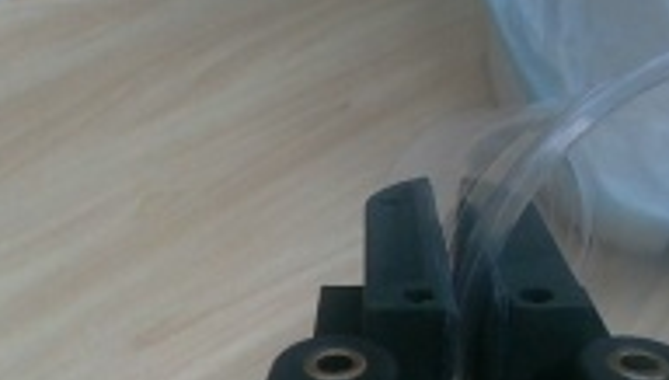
- Report the depth value at the point at (x=67, y=259). Reply in plain English.
- The camera is 30.2 centimetres from the point at (x=67, y=259).
- Estimate how far from the lens the point at (x=430, y=287) is. Reply in plain English.
- 8.5 centimetres or so.
- Depth to the point at (x=419, y=305), please. Reply in plain English.
- Maybe 8.2 centimetres.
- Please determine how far apart the point at (x=287, y=308) and the point at (x=67, y=259) are. Reply in plain English.
- 9.1 centimetres or so.
- Estimate depth: the point at (x=280, y=109). Reply in plain English.
- Depth: 35.9 centimetres.
